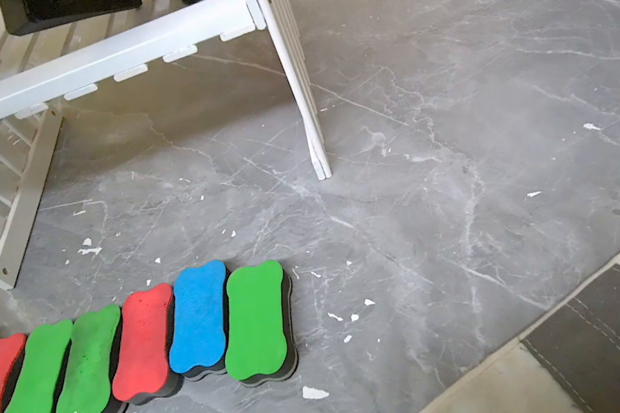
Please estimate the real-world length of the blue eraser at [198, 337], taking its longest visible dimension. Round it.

about 3 in

